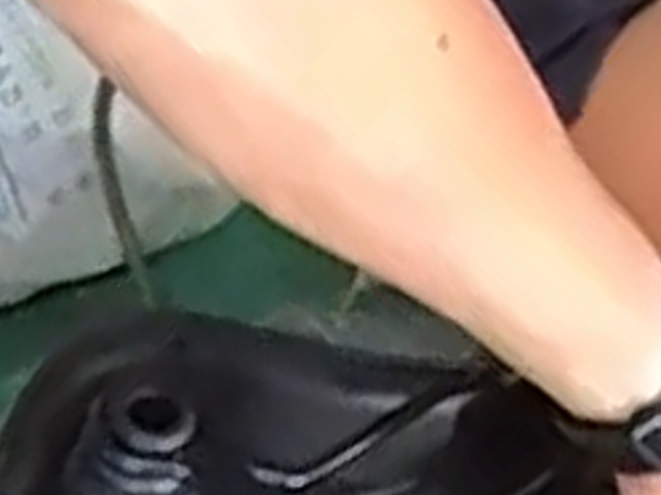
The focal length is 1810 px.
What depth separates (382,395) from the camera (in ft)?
2.062

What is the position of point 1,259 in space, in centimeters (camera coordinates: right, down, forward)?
(-26.9, 1.0, 147.0)

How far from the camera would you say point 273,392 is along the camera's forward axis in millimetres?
630

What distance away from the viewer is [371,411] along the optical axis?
2.055 ft

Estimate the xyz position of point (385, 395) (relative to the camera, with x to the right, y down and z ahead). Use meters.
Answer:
(0.019, 0.051, 0.628)

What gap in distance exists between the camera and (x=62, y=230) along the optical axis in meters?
1.477

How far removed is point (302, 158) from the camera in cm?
44.7

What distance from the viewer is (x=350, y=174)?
1.473 feet

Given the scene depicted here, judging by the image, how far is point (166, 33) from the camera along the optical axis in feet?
1.383

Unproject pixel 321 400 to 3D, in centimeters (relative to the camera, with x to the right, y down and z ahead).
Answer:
(-0.3, 5.3, 62.9)

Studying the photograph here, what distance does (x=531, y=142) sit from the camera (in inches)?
19.44

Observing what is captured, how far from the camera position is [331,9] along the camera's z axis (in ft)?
1.409
